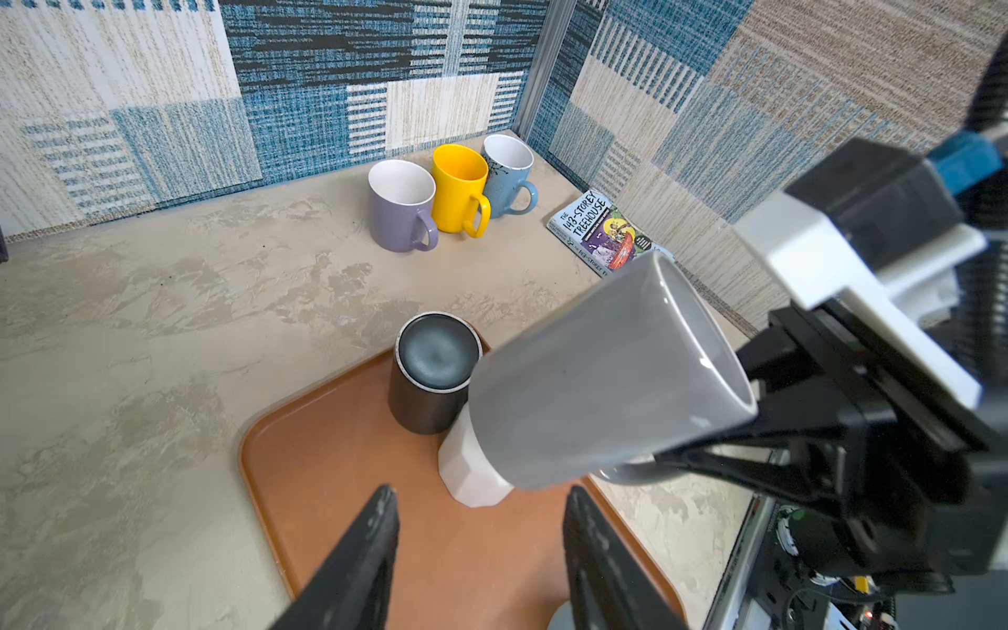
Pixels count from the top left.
Would getting the purple cup at pixel (400,182) to the mug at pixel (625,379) involve moving it closer to the camera or farther from the camera? Answer in JSON. Answer: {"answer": "closer"}
Which way along the image's horizontal axis does the mug need to go to meet the purple cup at pixel (400,182)? Reply with left or right. Answer in JSON. Answer: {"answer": "left"}
In image coordinates, is the yellow cup at pixel (460,165) located right or left of the mug? Answer in JSON. Answer: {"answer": "left"}
To reach the mug, which vertical direction in the picture must the yellow cup at pixel (460,165) travel? Answer in JSON. Answer: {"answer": "down"}
Would carrying the yellow cup at pixel (460,165) to the mug move it farther from the camera or closer to the camera? Answer in JSON. Answer: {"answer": "closer"}
Estimate the width of the purple cup at pixel (400,182): is it below 5 in? Answer in JSON. Answer: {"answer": true}
